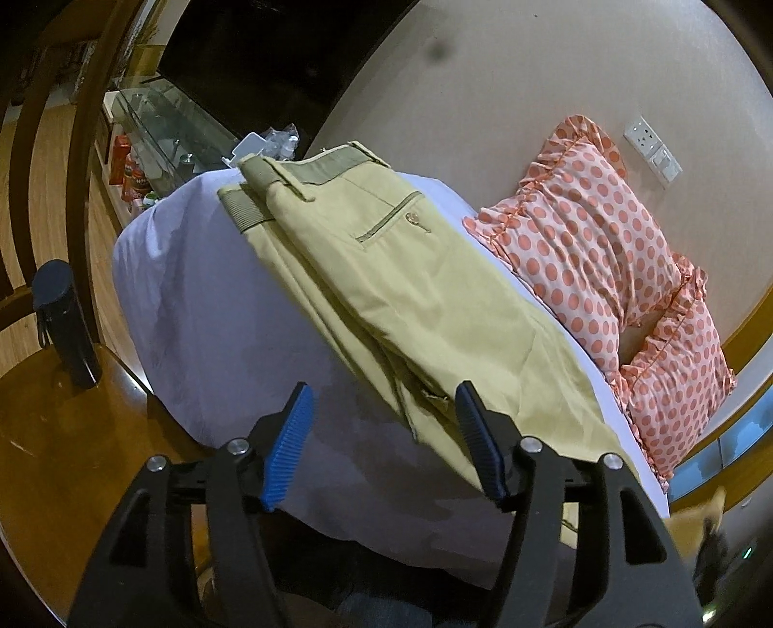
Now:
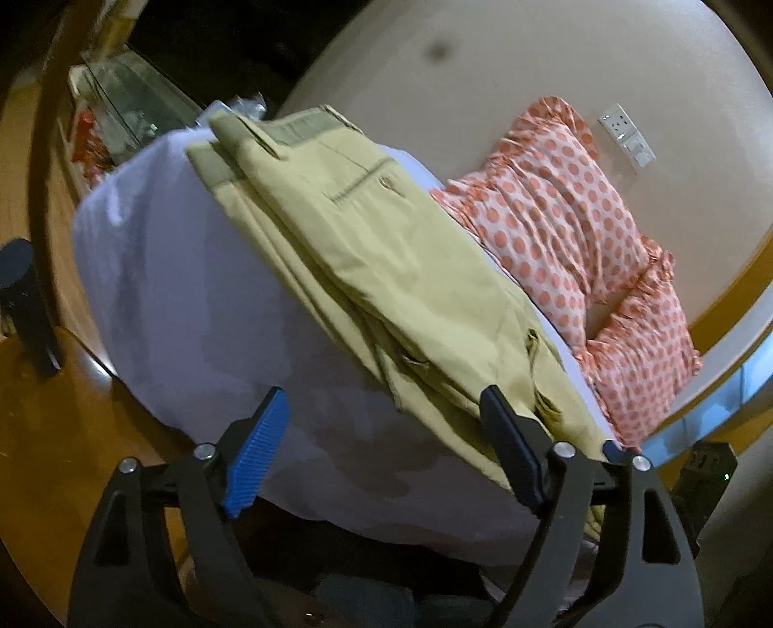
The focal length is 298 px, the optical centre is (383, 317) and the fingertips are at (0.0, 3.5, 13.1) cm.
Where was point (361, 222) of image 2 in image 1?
[386, 261]
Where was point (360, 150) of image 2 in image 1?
[386, 186]
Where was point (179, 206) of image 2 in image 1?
[214, 244]
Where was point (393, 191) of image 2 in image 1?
[419, 226]
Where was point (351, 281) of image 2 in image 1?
[373, 320]
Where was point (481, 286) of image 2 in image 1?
[507, 318]
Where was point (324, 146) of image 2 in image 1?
[351, 183]
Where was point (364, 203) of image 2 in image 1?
[390, 241]
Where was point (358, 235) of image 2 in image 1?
[381, 274]
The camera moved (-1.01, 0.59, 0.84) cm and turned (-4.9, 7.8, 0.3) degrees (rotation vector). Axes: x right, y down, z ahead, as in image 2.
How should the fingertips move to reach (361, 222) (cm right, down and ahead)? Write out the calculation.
Same point in image 1: (386, 261)
Lens distortion: too large to triangulate
Estimated depth ≈ 17.3 cm
Right of the camera ≈ -1.3 cm
Down from the camera ≈ -5.7 cm
Offset = (right, down, depth) - fingertips = (-1.3, -5.7, 17.3) - (0.0, 3.5, 13.1) = (-1.3, -9.2, 4.2) cm
Would closing now pinch that exact spot? no
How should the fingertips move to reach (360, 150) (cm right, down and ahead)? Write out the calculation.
Same point in image 1: (386, 186)
Lens distortion: too large to triangulate
Estimated depth ≈ 22.1 cm
Right of the camera ≈ -2.0 cm
Down from the camera ≈ -13.9 cm
Offset = (right, down, depth) - fingertips = (-2.0, -13.9, 22.1) - (0.0, 3.5, 13.1) = (-2.0, -17.4, 9.0) cm
Would closing now pinch that exact spot? no
